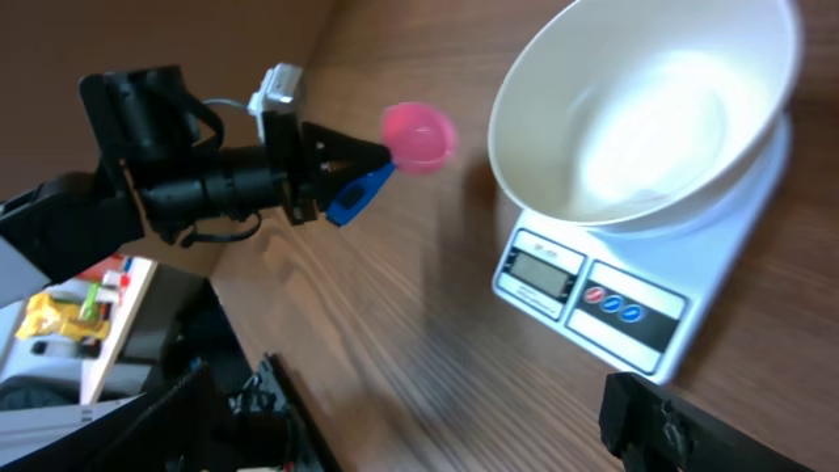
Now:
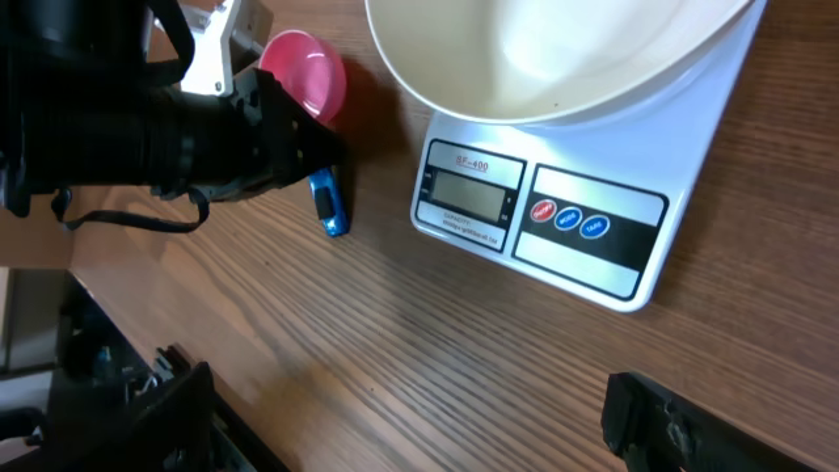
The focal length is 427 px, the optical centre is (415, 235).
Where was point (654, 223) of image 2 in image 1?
[676, 317]
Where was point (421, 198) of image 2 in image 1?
[503, 270]
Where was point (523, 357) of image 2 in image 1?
[562, 412]
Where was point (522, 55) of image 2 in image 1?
[595, 180]
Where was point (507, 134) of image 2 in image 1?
[576, 234]
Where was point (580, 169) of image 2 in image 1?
[626, 268]
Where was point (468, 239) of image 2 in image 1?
[534, 307]
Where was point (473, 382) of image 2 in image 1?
[518, 426]
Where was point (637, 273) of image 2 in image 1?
[659, 354]
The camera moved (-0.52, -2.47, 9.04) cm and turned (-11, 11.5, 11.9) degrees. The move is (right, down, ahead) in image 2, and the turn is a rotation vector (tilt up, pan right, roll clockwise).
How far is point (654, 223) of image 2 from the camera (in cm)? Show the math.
Same point in image 1: (676, 317)
Lens distortion: small
Without the rotation = (676, 317) rotated by (11, -11.5, -11.9) degrees = (571, 189)
Shift in x = 571 - 654 = -83 px
Pixels from centre = 571 - 415 = 156 px
Depth = (focal length · move right - pixels from centre · move ahead) / shift = (427 · (-0.52) - 156 · 9.04) / (-83) = (-222.04 - 1410.24) / (-83) = -1632.28 / (-83) = 19.7 cm
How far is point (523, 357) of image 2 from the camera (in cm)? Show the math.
Same point in image 1: (562, 412)
Lens distortion: small
Without the rotation = (562, 412) rotated by (11, -11.5, -11.9) degrees = (488, 294)
Shift in y = 294 - 357 = -63 px
Pixels from centre = 294 - 235 = 59 px
Depth = (focal length · move down - pixels from centre · move ahead) / shift = (427 · (-2.47) - 59 · 9.04) / (-63) = (-1054.69 - 533.36) / (-63) = -1588.05 / (-63) = 25.2 cm
